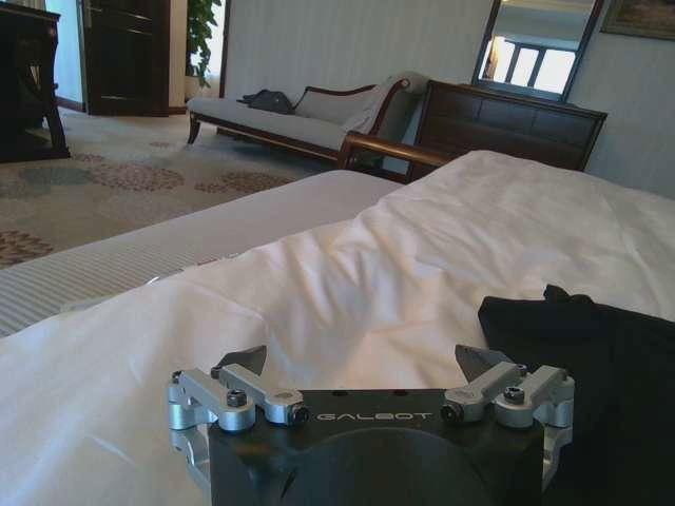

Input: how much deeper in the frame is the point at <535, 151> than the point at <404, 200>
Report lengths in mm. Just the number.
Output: 2062
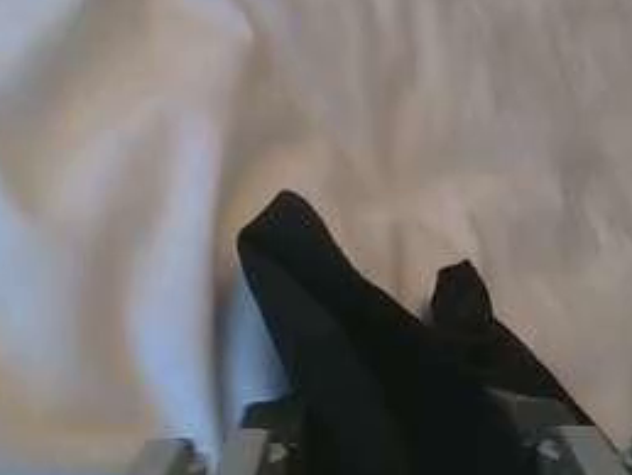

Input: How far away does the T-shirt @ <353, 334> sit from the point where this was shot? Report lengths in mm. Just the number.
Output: 241
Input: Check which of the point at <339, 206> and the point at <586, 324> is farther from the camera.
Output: point at <586, 324>
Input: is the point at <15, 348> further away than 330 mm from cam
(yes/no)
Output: No.
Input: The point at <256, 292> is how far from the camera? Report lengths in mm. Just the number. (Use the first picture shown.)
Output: 304
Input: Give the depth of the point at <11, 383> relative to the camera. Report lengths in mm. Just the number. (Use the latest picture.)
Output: 199
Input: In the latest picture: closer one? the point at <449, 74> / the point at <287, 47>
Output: point at <287, 47>
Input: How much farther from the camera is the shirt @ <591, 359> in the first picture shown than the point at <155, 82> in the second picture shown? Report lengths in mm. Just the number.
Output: 43
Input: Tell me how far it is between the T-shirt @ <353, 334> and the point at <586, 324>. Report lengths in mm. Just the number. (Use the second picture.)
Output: 223
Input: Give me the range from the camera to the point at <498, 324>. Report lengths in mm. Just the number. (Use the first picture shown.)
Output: 354
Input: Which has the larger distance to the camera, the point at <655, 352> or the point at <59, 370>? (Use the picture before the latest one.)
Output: point at <655, 352>
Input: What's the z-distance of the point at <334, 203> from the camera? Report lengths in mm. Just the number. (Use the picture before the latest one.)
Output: 1210
